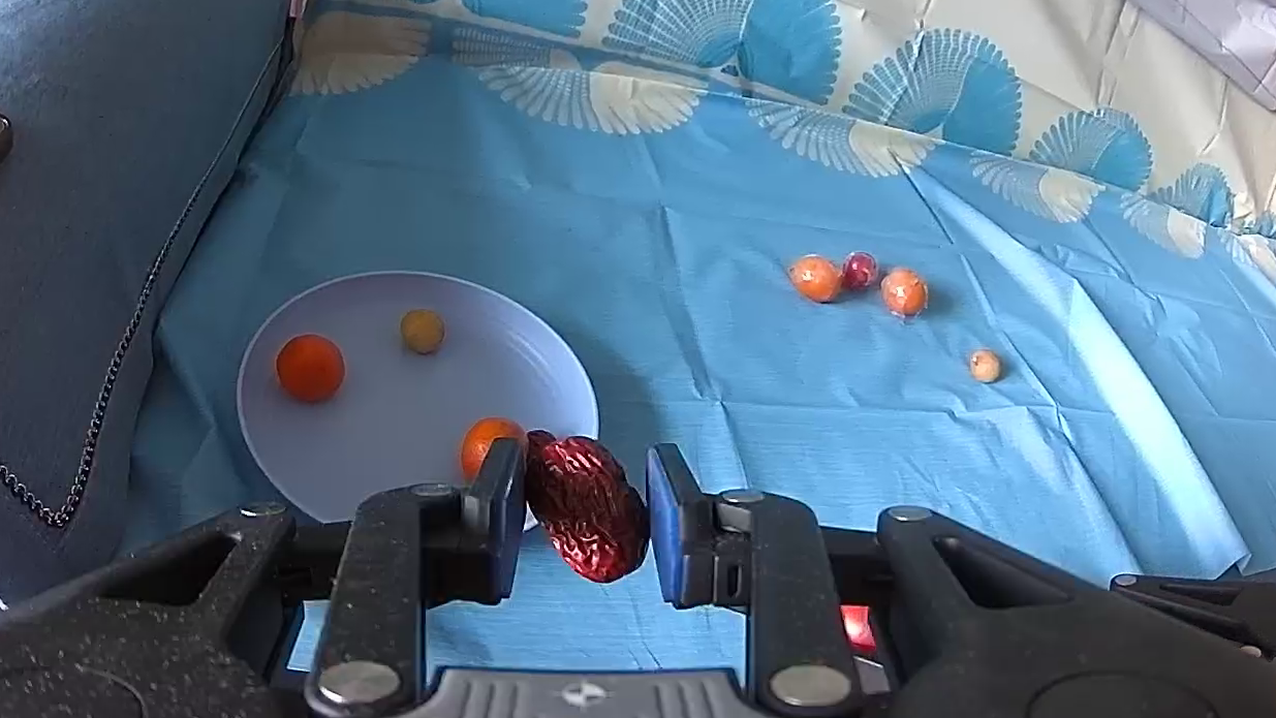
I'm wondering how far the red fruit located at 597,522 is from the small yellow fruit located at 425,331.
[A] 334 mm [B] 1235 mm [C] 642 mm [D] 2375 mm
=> [A]
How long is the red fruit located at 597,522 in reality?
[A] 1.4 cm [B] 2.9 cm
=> [B]
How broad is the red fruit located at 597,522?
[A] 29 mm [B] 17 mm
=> [B]
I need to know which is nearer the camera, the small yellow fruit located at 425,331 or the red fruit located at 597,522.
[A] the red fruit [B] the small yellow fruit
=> [A]
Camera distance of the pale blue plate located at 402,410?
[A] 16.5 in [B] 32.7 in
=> [A]
